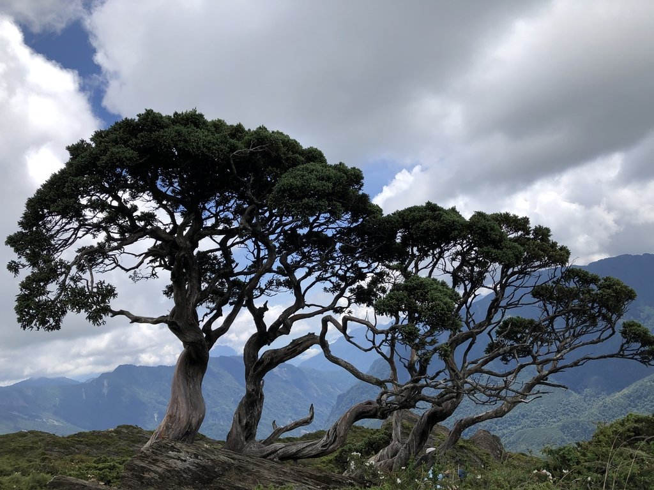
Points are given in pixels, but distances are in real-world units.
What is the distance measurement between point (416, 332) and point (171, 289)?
1500 centimetres

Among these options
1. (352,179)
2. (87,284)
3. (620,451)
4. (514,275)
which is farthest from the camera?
(514,275)

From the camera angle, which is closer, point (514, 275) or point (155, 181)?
point (155, 181)

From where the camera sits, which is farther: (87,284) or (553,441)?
(87,284)

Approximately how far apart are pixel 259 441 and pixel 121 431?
24.0 metres

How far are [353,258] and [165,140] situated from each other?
35.5ft

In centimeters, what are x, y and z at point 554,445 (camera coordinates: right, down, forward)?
(590, 521, 1209)

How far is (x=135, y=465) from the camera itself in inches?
604

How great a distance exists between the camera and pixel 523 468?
11516 mm

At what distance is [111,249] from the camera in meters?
19.7

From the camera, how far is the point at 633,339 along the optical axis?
25.9 m

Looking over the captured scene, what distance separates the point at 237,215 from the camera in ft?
75.7

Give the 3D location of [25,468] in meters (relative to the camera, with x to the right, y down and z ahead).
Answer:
(-15.03, 11.17, 23.28)

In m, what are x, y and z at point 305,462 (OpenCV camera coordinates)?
(-1.34, 13.67, 29.23)

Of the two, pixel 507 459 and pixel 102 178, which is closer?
pixel 507 459

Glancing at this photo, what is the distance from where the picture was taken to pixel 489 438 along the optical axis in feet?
124

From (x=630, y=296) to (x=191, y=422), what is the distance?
76.7 feet

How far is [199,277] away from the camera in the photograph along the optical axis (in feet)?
71.8

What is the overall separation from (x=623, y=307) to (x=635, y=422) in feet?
46.9

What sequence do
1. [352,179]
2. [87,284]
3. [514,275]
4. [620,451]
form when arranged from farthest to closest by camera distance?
1. [514,275]
2. [352,179]
3. [87,284]
4. [620,451]

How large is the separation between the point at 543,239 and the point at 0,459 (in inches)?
1308

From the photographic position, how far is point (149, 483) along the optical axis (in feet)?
48.9

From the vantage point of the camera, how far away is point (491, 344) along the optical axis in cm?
2833
